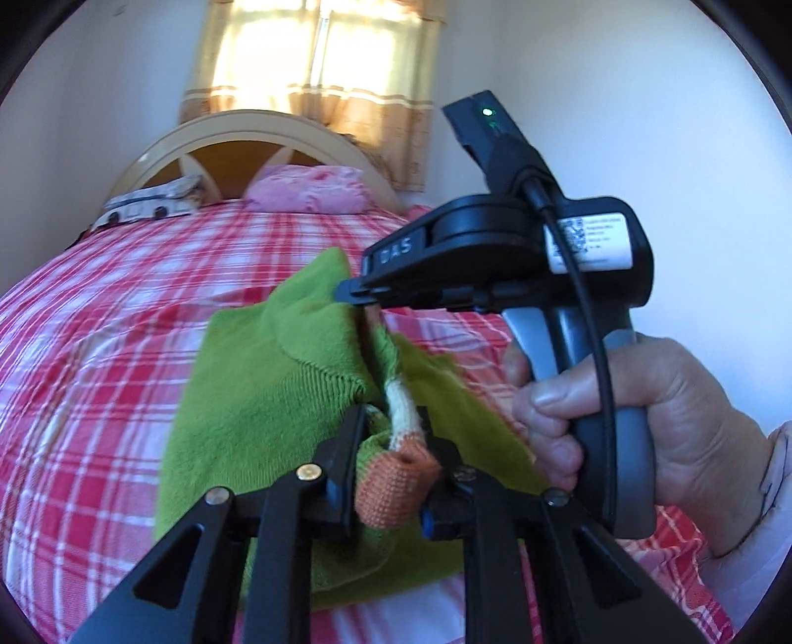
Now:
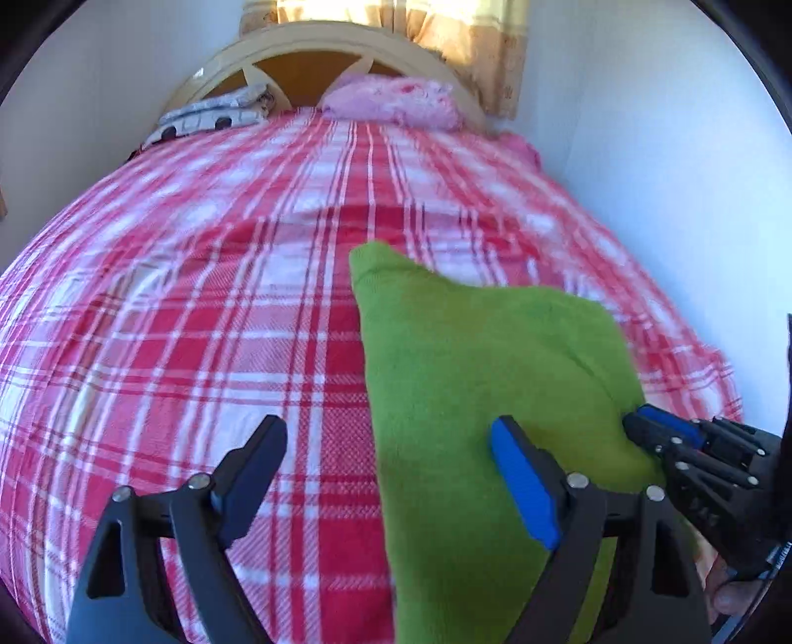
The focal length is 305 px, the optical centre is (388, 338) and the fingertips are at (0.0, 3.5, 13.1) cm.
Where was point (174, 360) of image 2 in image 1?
[121, 398]
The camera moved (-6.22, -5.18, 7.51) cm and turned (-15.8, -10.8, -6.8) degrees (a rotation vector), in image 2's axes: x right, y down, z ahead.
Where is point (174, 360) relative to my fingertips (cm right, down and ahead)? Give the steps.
In image 1: (121, 398)
Lens distortion: too large to triangulate
Depth by eye ≈ 18.6 cm
Right of the camera ≈ -15.8 cm
Down from the camera ≈ 1.6 cm
Offset = (right, down, depth) - fingertips = (-15.8, 1.6, 18.6) - (0.0, 3.5, 13.1) = (-15.8, -1.9, 5.5) cm
Would the fingertips close on that exact spot? no
